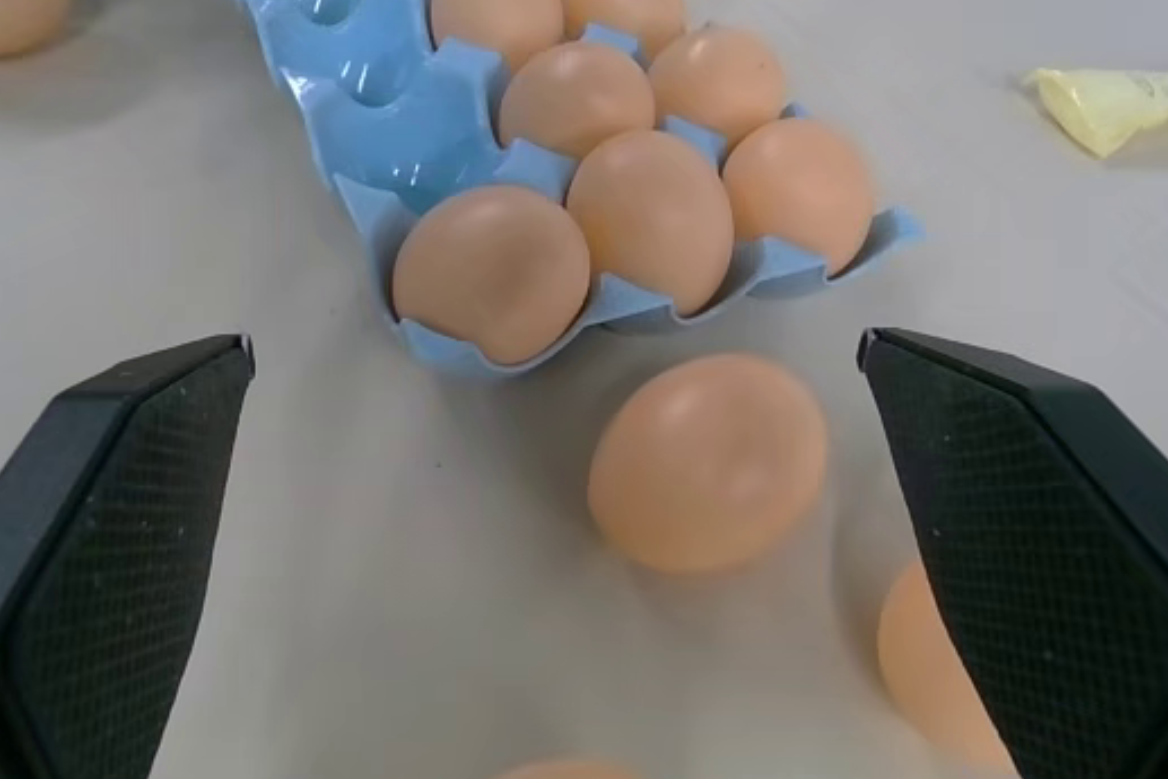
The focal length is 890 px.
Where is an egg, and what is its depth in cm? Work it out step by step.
Position in the image: (705, 468)
Endpoints: (620, 552), (794, 378)
Size in the image = √((794 - 620)² + (552 - 378)²) = 246 px
Physical size ≈ 4.8 cm
Depth = focal length × physical size / size in the image = 890 × 4.8 / 246 = 17.4 cm
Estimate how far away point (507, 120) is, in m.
0.230
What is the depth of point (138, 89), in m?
0.281
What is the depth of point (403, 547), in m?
0.180
